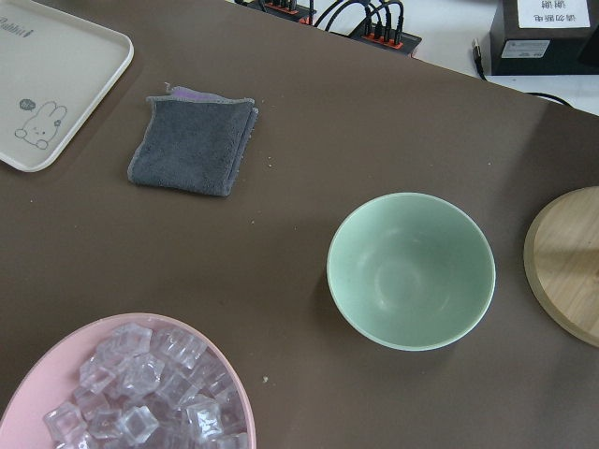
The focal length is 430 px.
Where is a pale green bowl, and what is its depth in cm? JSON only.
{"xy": [410, 266], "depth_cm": 40.2}
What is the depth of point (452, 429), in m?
0.36
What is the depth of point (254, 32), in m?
0.55
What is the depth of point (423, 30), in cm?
62.8
